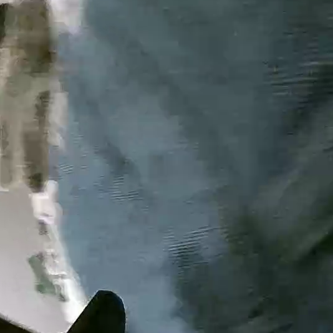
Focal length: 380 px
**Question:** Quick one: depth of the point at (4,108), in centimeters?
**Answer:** 65.7 centimeters

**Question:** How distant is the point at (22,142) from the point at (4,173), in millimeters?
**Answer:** 82 millimeters

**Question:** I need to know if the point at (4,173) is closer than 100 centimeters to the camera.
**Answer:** Yep

